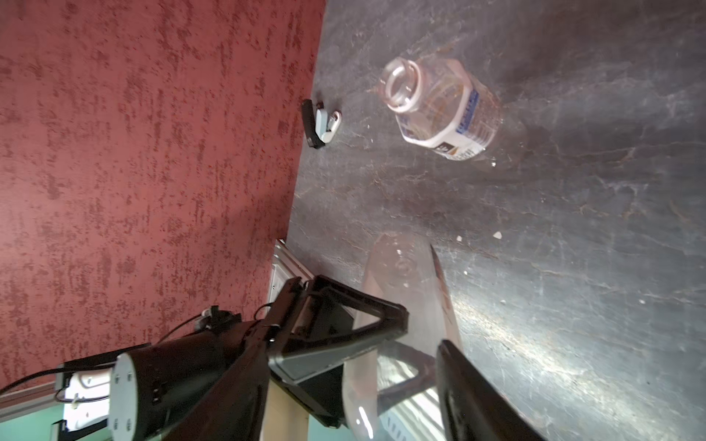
Input: Depth to the surface at <216, 167>, please.
A) 59.7 cm
B) 21.5 cm
C) 35.9 cm
D) 12.9 cm
Output: A)
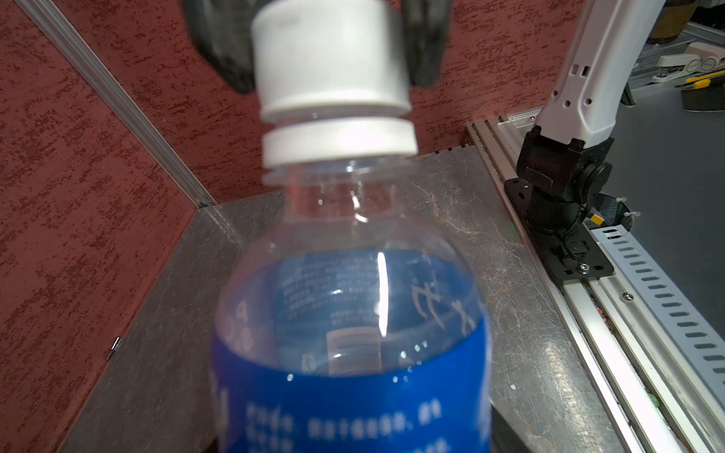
Input: Depth to the surface at <171, 73>, please.
A) 57.8 cm
B) 117.2 cm
Output: A)
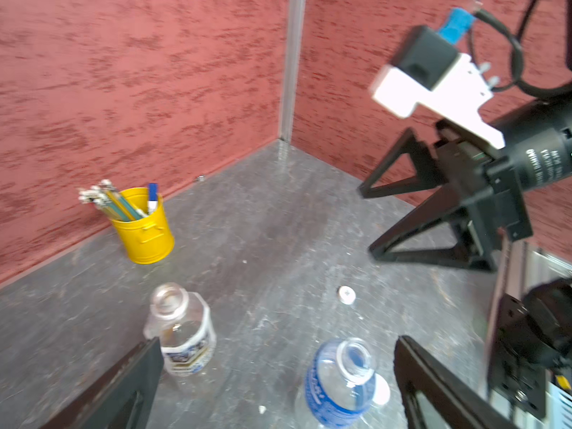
Input: Depth to the surface at <551, 249>, please.
A) 61.7 cm
B) 29.9 cm
Output: A)
